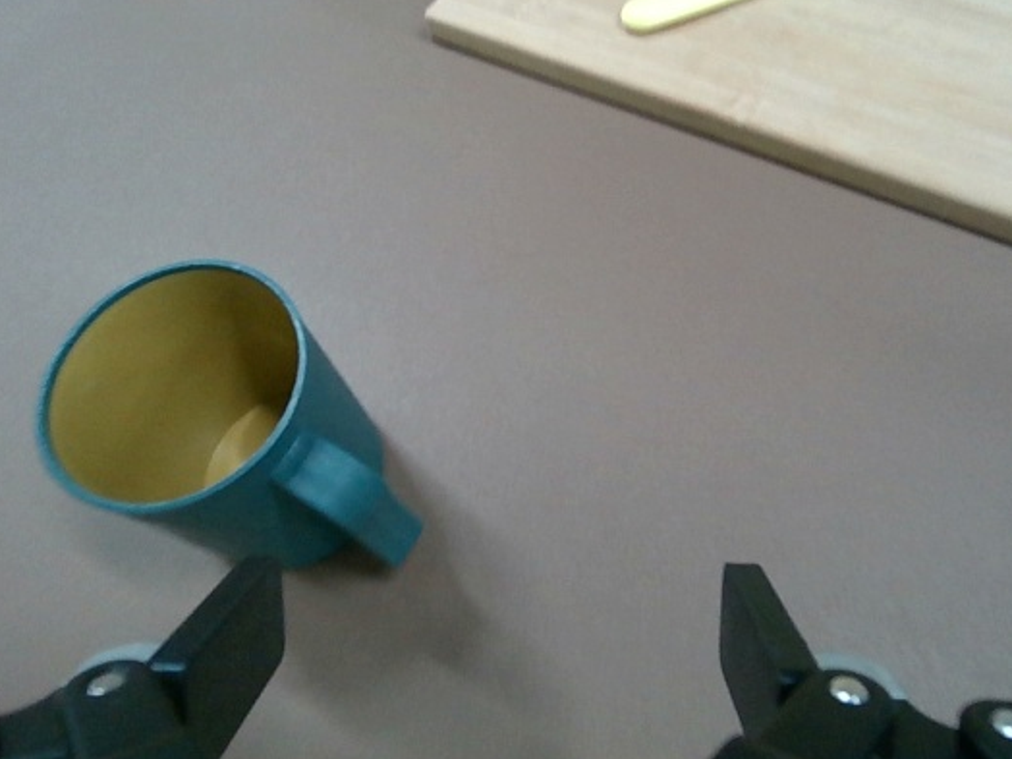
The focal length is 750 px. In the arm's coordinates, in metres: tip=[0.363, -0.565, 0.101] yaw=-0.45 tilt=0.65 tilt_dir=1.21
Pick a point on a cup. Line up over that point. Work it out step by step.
Cup: at (197, 412)
Where the gripper would land: (546, 669)
Gap right in the image ≈ -0.132 m
Gap up in the image ≈ 0.092 m
Image right, in the arm's axes = (cos(yaw), sin(yaw)) = (cos(-0.45), sin(-0.45)) = (0.900, -0.435)
Image up, in the arm's axes = (-sin(yaw), cos(yaw)) = (0.435, 0.900)
Move = gap right × image right + gap up × image up = -0.132 × (0.900, -0.435) + 0.092 × (0.435, 0.900) = (-0.079, 0.140) m
New position = tip + move = (0.363, -0.565) + (-0.079, 0.140) = (0.284, -0.425) m
Distance to move = √((-0.079)² + 0.140²) = 0.161 m
Lined up before the move (within 0.02 m)? 0.161 ≥ 0.02, so no
